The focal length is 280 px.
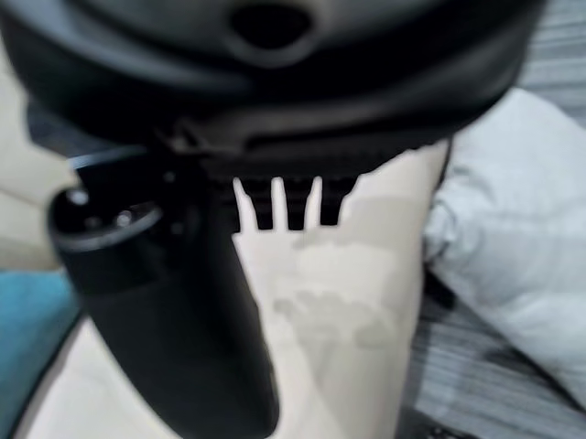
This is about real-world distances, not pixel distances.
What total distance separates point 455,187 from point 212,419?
383 millimetres

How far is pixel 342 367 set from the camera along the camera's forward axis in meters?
0.249

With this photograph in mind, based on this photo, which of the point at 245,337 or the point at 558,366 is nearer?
the point at 245,337

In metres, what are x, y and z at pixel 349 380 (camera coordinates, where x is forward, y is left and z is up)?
(0.248, -0.051, -0.137)

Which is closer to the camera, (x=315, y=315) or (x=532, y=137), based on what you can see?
(x=315, y=315)

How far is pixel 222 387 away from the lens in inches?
3.47

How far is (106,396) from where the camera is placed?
33.1 centimetres

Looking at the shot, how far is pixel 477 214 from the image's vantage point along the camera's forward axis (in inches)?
13.27

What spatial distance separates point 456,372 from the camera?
496 millimetres

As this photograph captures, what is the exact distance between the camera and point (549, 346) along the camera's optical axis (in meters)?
0.356

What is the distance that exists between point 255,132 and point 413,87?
0.101ft

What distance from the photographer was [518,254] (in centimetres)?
32.9

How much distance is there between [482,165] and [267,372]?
40.5 centimetres

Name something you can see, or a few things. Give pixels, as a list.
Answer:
- pale grey-white cushion (514, 266)
- blue cushion (27, 338)

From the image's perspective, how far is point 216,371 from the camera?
0.275ft

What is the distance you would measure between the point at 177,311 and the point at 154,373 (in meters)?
0.025

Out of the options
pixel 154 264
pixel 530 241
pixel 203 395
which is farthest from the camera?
pixel 530 241

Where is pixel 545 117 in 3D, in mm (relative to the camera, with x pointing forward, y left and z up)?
(419, -386, 169)
